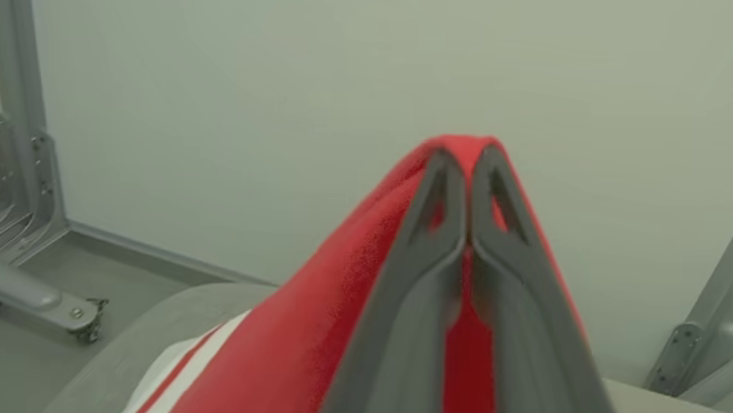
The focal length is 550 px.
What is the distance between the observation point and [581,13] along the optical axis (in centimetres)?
44.7

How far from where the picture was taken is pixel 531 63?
48.3cm

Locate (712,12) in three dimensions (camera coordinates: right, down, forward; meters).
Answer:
(0.296, -0.164, 0.412)

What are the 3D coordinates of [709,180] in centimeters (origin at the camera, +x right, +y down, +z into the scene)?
(33.7, -2.2, 49.4)

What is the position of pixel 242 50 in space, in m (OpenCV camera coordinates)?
(-0.125, -0.158, 0.560)

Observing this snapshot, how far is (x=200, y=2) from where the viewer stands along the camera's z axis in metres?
0.540

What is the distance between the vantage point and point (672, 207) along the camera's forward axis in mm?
521

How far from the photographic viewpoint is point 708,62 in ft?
1.422

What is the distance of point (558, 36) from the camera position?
462mm

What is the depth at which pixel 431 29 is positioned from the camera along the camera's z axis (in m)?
0.491

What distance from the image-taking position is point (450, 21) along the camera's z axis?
48.2cm

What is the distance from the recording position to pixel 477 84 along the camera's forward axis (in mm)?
508
